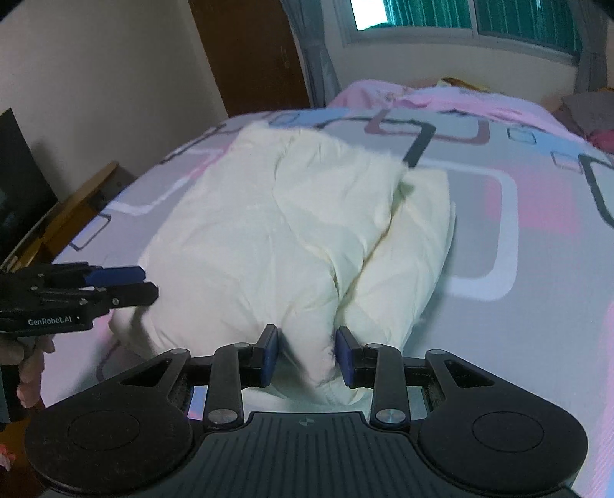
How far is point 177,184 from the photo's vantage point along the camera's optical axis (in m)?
0.52

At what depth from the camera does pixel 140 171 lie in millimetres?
1821

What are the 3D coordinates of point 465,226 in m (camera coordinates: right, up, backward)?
(0.177, 0.044, -0.289)

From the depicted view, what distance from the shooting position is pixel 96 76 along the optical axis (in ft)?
3.99

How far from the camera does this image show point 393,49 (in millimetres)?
1325

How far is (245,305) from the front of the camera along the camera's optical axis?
0.14m

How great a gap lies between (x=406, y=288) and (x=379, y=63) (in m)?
1.83

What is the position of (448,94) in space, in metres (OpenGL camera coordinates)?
(0.388, 0.476, -0.628)

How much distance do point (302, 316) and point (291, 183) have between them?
105mm

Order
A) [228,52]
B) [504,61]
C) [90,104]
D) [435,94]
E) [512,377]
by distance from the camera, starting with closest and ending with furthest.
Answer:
[512,377] < [435,94] < [504,61] < [90,104] < [228,52]

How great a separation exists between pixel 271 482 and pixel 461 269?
265mm

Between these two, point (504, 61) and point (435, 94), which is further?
point (504, 61)

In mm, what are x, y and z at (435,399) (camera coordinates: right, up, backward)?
(35, -38, -68)

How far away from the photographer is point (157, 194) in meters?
0.52

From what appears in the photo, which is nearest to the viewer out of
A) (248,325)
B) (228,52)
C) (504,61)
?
(248,325)

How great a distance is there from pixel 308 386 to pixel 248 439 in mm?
74

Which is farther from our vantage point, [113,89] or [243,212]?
[113,89]

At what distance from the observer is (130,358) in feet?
0.83

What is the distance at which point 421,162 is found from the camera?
397 mm

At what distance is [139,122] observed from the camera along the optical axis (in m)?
1.66

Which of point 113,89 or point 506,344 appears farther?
point 113,89

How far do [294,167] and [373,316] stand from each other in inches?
5.04

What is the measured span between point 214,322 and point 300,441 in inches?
4.15
